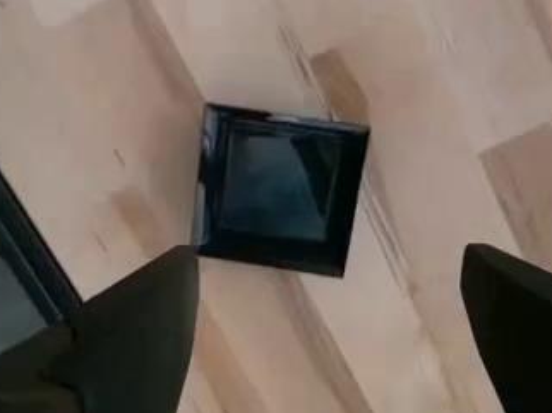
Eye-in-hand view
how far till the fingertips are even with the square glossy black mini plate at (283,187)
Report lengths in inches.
4.2
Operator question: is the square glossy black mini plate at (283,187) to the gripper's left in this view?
yes
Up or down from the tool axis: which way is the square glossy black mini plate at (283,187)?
down
